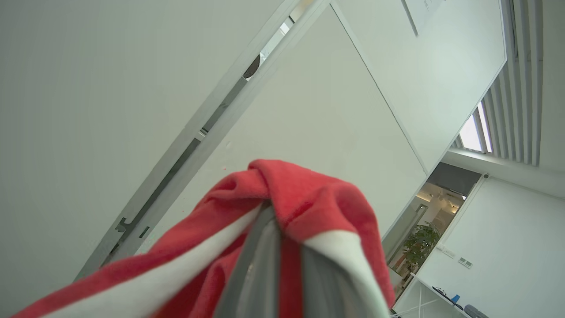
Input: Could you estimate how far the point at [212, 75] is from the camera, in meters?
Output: 0.501 meters
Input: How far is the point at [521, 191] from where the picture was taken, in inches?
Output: 112.0 inches
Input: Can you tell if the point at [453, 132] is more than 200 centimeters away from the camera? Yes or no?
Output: no
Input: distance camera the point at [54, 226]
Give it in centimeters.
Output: 44.7 centimeters
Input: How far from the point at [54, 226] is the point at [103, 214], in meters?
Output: 0.094 meters
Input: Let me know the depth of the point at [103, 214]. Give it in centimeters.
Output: 48.9 centimeters
